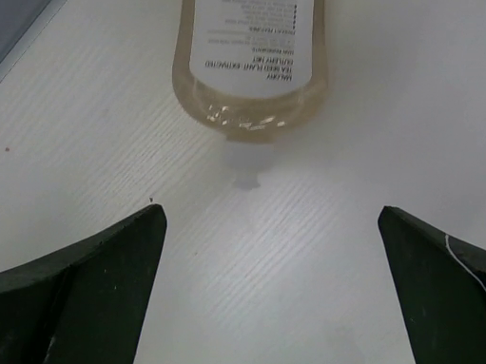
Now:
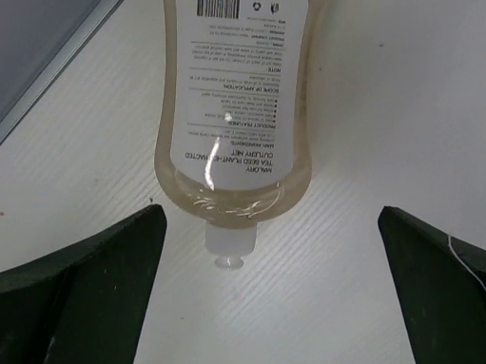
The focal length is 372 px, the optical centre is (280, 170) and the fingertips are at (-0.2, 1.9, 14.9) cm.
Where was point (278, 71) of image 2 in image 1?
out of view
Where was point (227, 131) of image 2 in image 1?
[248, 37]
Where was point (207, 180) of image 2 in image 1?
[227, 88]
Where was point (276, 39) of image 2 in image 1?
out of view
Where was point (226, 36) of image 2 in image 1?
out of view
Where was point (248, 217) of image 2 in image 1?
[266, 130]
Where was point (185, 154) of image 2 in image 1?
[206, 63]
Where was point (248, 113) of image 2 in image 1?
[268, 19]
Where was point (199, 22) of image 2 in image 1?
out of view
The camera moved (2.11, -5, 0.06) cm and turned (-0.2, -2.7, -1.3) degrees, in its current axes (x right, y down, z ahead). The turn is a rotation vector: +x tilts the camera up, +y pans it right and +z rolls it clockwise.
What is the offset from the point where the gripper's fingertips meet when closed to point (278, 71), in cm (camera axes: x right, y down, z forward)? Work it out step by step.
Same point in image 1: out of view, so can't triangulate
Depth: about 19.0 cm
Right of the camera = (x - centre x) * depth / focal length = (278 - 280) * 19.0 / 372 = -0.1 cm
Down from the camera = (y - centre y) * depth / focal length = (71 - 170) * 19.0 / 372 = -5.1 cm
Offset = (right, down, depth) - fingertips = (-0.1, -5.1, 19.0) - (-0.2, 1.9, 14.9) = (0.1, -7.0, 4.1) cm
Is that point where the fingertips would close? no
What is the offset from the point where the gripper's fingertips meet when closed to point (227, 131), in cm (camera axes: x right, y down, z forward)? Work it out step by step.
Same point in image 1: (248, 37)
Lens distortion: small
Without the rotation = (248, 37) rotated by (0.2, 2.7, 1.3) degrees = (269, 35)
Disparity in y = 35 - 131 = -96 px
Pixels from centre = 35 - 170 = -135 px
Depth = (focal length * move down - pixels from centre * move ahead) / disparity = (372 * (-5) - (-135) * 0.06) / (-96) = (-1860 - (-8.1)) / (-96) = -1851.9 / (-96) = 19.3 cm
Right of the camera = (x - centre x) * depth / focal length = (227 - 280) * 19.3 / 372 = -2.7 cm
Down from the camera = (y - centre y) * depth / focal length = (131 - 170) * 19.3 / 372 = -2.0 cm
Offset = (right, down, depth) - fingertips = (-2.7, -2.0, 19.3) - (-0.2, 1.9, 14.9) = (-2.5, -3.9, 4.4) cm
Is that point where the fingertips would close? no
